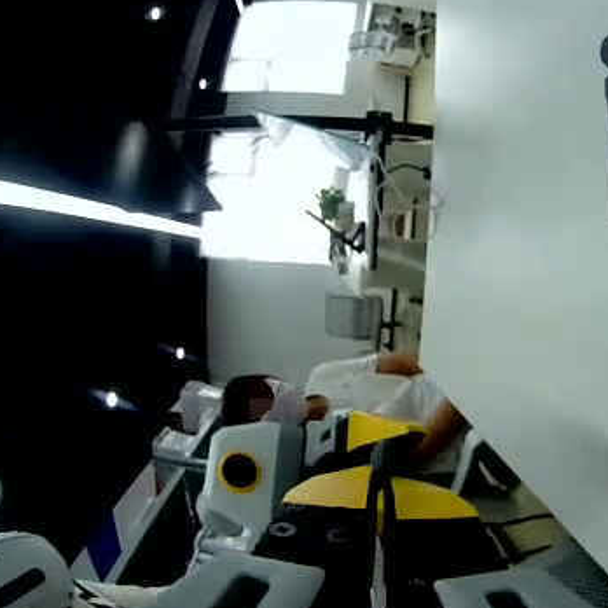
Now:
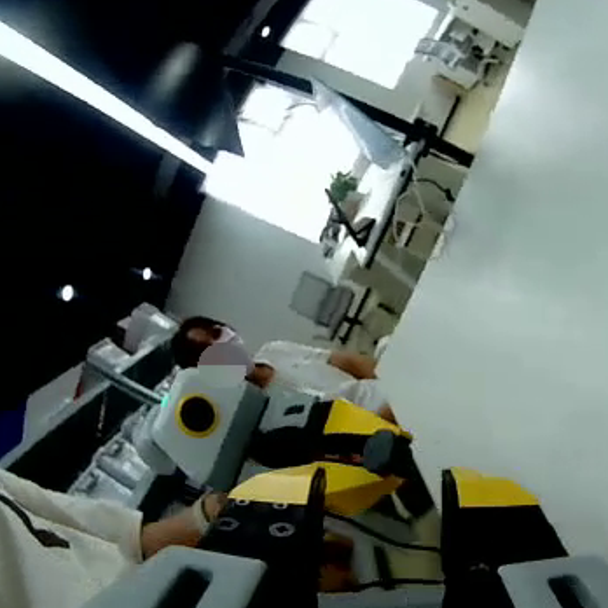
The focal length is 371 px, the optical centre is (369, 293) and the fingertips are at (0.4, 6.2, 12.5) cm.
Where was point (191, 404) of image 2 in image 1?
[230, 462]
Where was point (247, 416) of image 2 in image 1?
[289, 456]
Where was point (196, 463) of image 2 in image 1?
[256, 517]
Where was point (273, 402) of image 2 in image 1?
[310, 434]
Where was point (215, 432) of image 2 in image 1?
[262, 481]
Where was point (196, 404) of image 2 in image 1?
[235, 461]
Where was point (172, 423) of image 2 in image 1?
[218, 486]
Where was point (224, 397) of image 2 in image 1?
[259, 445]
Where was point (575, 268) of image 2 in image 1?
[556, 191]
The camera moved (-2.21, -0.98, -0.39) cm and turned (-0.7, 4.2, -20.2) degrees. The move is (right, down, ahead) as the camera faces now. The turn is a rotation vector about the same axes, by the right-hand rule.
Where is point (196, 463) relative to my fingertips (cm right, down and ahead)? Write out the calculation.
In image 1: (256, 517)
Lens distortion: too large to triangulate
Depth by eye: about 18.5 cm
Right of the camera: about -10.2 cm
Down from the camera: about 10.1 cm
From the fingertips = (right, down, depth) - fingertips = (-10.2, 10.1, 18.5) - (0.4, 6.2, 12.5) = (-10.6, 3.9, 6.0) cm
Is that point where the fingertips would close? no
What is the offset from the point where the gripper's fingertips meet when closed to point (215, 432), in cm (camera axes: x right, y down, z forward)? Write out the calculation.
In image 1: (262, 481)
Lens distortion: too large to triangulate
Depth by eye: about 19.7 cm
Right of the camera: about -9.2 cm
Down from the camera: about 8.3 cm
From the fingertips = (right, down, depth) - fingertips = (-9.2, 8.3, 19.7) - (0.4, 6.2, 12.5) = (-9.6, 2.1, 7.2) cm
Is that point where the fingertips would close? no
